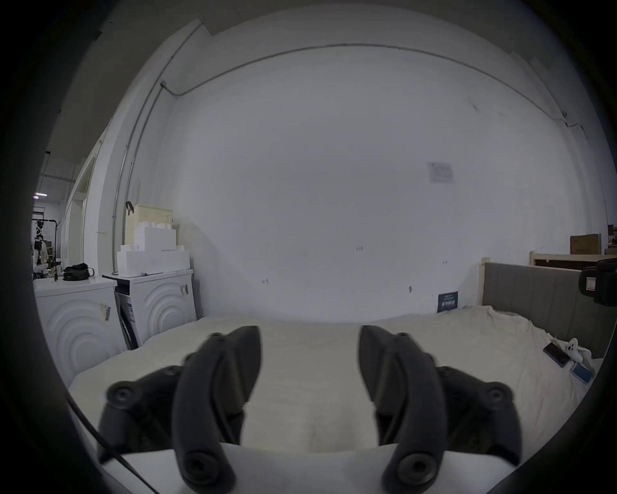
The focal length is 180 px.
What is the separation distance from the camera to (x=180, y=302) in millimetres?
1049

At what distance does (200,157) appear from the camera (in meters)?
1.36

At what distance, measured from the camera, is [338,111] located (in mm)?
1137

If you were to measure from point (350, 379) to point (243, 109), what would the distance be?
2.03 m

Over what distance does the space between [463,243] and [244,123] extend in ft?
6.47

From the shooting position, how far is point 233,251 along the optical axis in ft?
4.20

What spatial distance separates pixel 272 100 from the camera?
1234 mm

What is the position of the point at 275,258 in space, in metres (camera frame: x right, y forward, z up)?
(-0.226, 1.218, -0.075)

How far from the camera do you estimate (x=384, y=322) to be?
99.5 centimetres

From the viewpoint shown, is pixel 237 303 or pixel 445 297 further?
pixel 237 303

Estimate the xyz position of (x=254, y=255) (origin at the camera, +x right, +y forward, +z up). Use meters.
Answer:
(-0.380, 1.246, -0.056)

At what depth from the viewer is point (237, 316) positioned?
3.830 feet

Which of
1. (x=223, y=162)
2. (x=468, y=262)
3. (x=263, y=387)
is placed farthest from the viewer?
(x=223, y=162)

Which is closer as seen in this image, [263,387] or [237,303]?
[263,387]

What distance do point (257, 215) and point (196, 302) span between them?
934 millimetres

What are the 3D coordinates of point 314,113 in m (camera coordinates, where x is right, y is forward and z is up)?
(0.045, 1.170, 1.041)

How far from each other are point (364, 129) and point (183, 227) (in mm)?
1693

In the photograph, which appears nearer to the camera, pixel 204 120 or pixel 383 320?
pixel 383 320

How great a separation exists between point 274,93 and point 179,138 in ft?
3.77

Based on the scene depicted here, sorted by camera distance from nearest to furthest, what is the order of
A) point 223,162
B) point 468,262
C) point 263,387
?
point 263,387 → point 468,262 → point 223,162

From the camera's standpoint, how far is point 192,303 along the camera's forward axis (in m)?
1.18

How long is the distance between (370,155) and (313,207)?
0.54 m

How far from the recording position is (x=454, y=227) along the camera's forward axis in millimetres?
997
